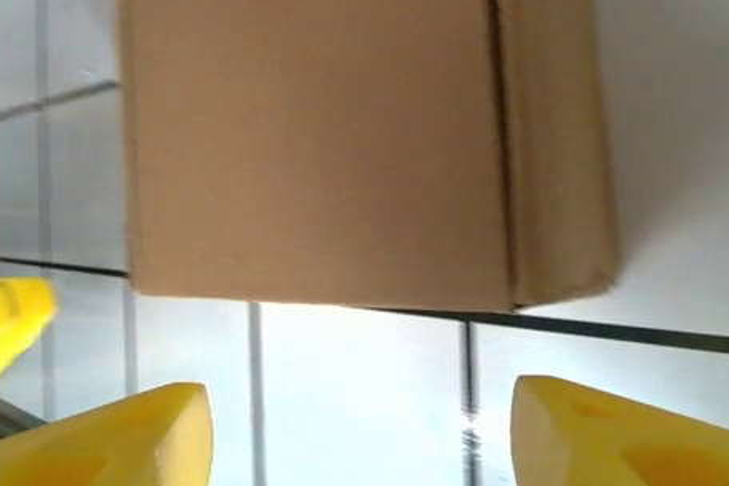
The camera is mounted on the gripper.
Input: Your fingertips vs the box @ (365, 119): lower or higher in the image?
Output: lower
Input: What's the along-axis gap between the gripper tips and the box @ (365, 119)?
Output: ~0.074 metres
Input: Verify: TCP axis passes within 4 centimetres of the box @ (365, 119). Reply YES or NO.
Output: YES
